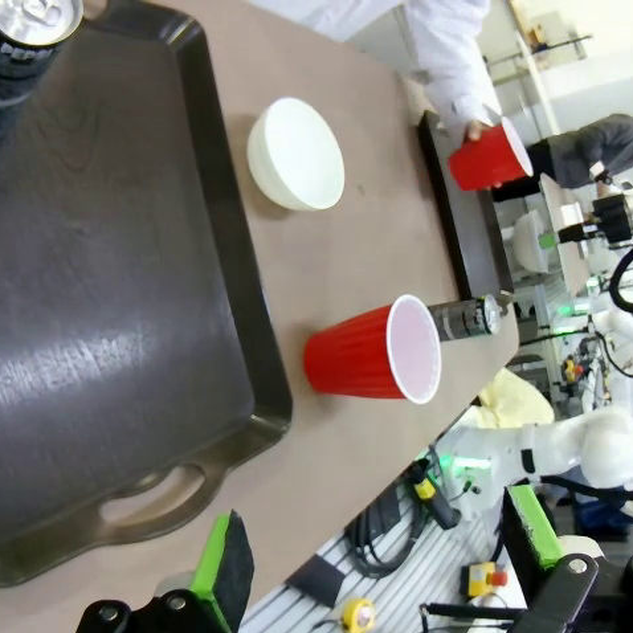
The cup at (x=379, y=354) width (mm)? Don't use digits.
seventy-seven millimetres
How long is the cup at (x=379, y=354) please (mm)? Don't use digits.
one hundred twenty-five millimetres
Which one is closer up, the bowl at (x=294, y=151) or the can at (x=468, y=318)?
the bowl
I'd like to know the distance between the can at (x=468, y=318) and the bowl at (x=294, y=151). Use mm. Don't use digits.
three hundred millimetres
